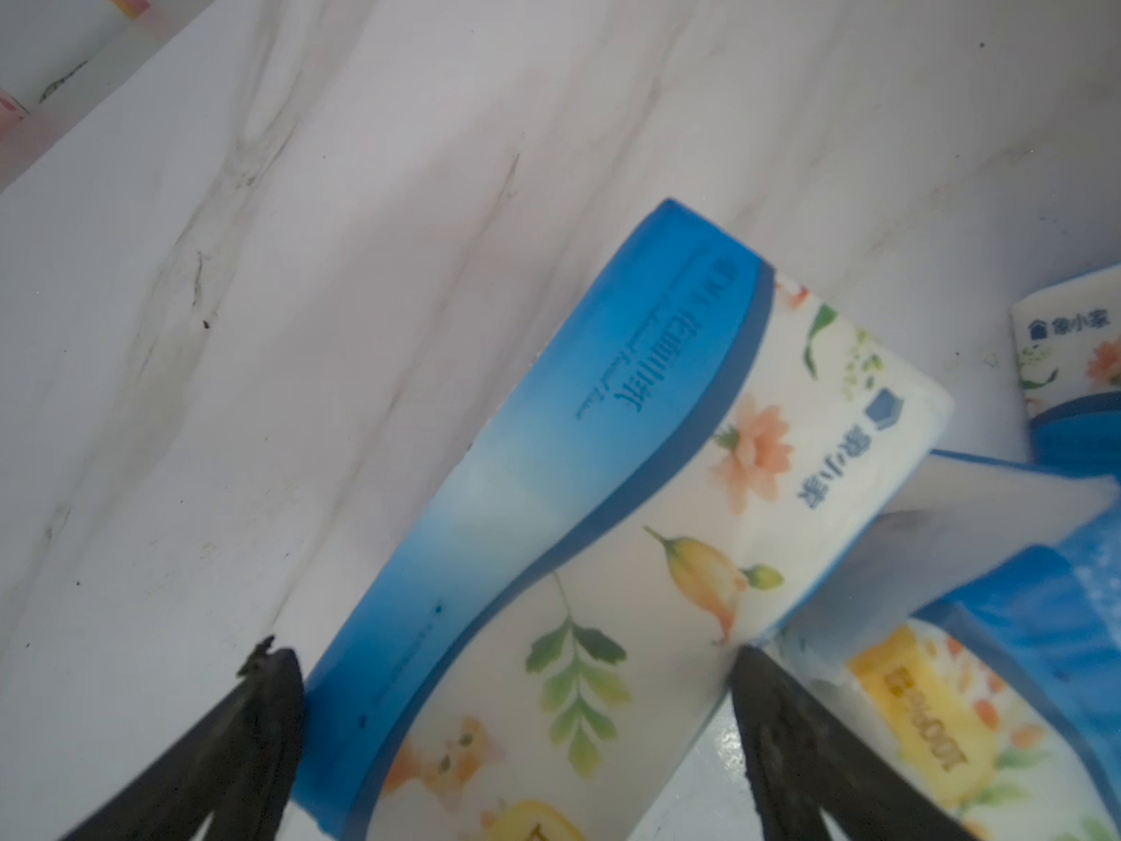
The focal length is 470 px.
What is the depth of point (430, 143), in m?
0.181
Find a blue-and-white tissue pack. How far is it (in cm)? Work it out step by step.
Position in the image: (714, 427)
Edge pixels: (452, 473), (725, 678)
Apparent span = sqrt((725 - 452)^2 + (678 - 473)^2) = 341 px
Physical span: about 6.0 cm
Depth = focal length * physical span / apparent span = 470 * 6.0 / 341 = 8.3 cm
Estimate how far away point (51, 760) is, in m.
0.195
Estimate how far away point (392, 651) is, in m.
0.091
